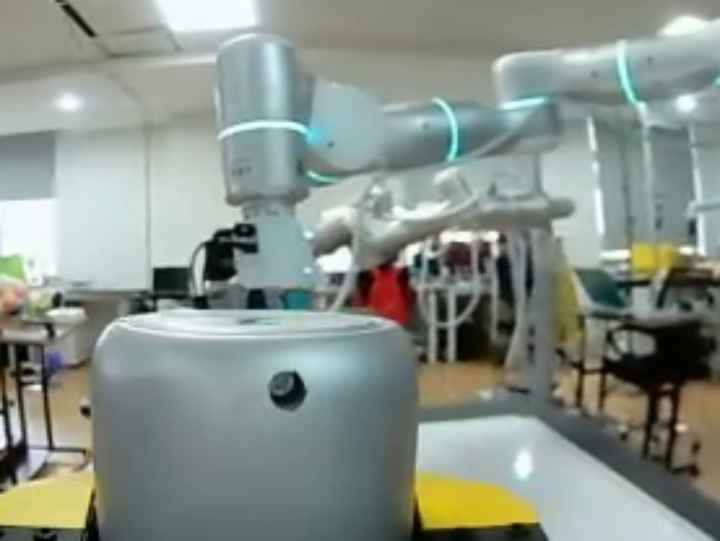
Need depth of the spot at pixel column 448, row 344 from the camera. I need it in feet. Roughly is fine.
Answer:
15 ft
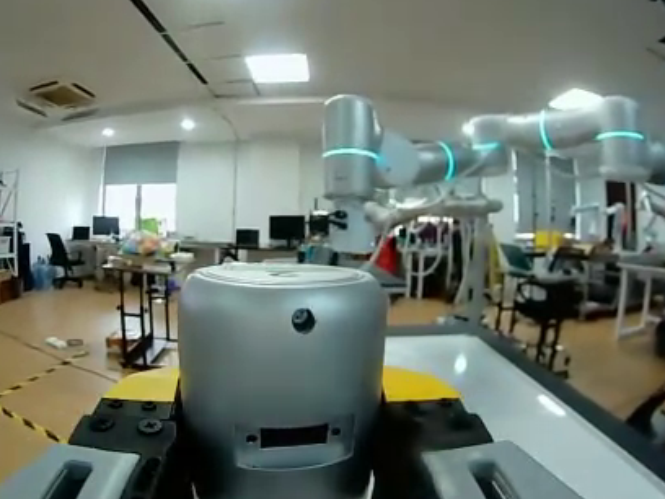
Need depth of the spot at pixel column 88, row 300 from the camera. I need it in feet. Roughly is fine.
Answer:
12 ft
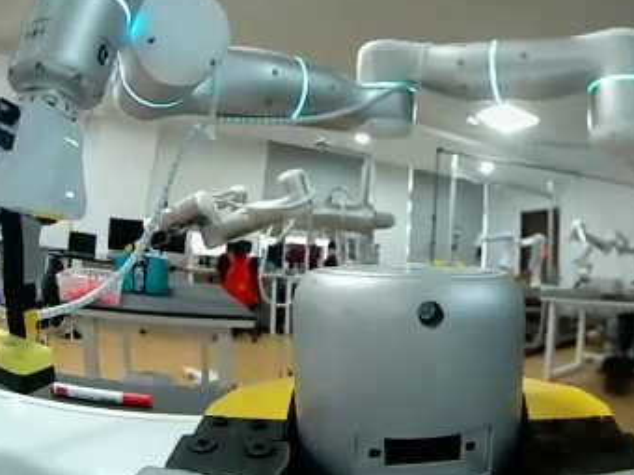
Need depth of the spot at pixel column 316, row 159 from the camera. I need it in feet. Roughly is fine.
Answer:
16 ft
